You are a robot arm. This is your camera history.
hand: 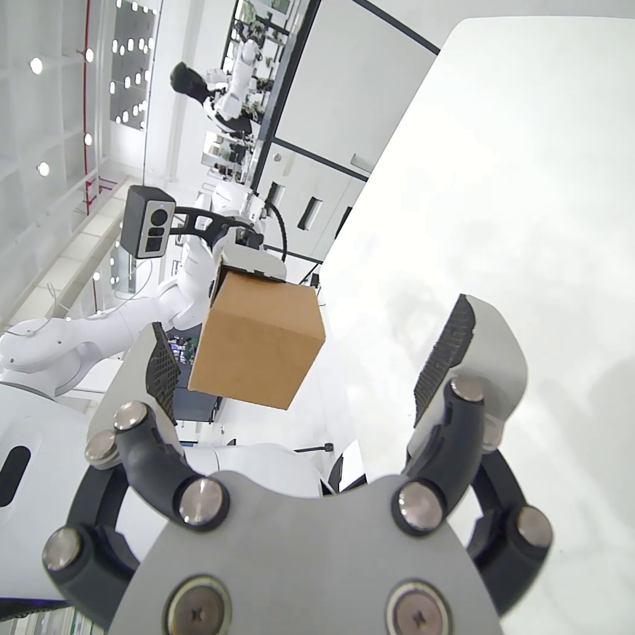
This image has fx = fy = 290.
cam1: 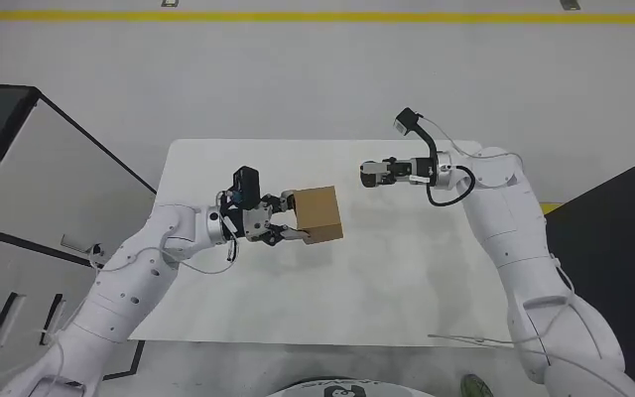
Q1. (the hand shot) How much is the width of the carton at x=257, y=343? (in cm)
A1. roughly 8.0 cm

